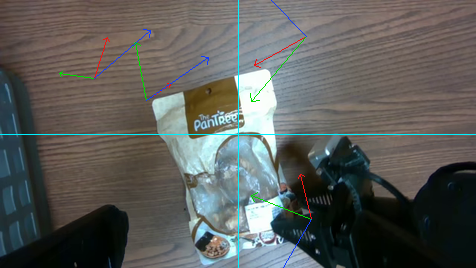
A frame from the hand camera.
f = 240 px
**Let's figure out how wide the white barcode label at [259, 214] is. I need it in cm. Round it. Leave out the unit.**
5

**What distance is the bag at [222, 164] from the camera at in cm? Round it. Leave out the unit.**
30

